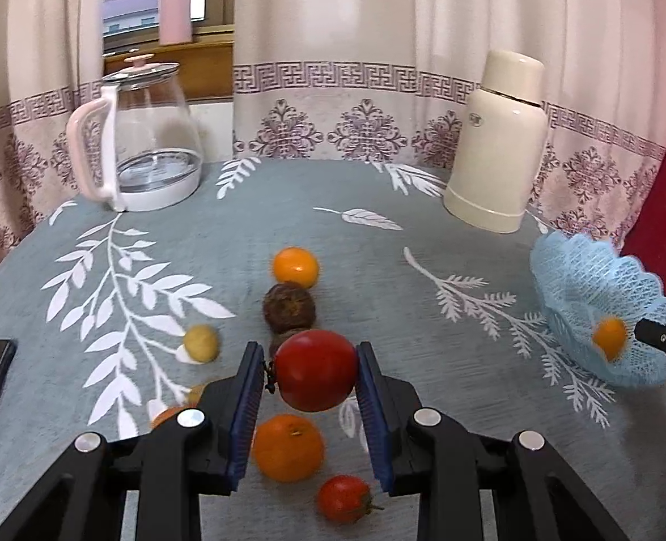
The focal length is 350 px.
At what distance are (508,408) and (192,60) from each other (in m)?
0.688

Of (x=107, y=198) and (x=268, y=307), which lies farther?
(x=107, y=198)

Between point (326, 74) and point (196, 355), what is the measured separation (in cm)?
52.7

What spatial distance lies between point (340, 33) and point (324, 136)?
0.200 meters

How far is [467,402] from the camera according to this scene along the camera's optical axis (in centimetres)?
22.3

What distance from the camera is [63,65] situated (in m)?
0.408

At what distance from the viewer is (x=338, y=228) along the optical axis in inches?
15.70

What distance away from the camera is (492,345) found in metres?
0.270

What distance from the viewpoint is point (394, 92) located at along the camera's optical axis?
22.07 inches

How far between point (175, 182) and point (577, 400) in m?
0.508

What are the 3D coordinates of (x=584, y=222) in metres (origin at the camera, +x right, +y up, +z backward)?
(0.664, 0.122, -0.737)

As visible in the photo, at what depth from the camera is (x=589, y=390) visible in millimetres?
228

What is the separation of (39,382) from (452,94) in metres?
0.756

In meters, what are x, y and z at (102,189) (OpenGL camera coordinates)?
(-0.294, 0.105, -0.370)

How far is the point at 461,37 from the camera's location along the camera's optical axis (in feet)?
1.724

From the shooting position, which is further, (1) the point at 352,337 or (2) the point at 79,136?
(2) the point at 79,136

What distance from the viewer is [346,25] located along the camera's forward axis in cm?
49.8

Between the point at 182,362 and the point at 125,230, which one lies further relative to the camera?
the point at 125,230

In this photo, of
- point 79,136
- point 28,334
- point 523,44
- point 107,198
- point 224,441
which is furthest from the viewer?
point 523,44

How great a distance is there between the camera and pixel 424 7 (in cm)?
48.2

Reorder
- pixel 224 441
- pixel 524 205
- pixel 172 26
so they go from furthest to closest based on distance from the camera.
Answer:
1. pixel 172 26
2. pixel 524 205
3. pixel 224 441

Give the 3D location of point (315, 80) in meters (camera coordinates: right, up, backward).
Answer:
(-0.025, 0.337, -0.554)

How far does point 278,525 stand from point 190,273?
0.781ft
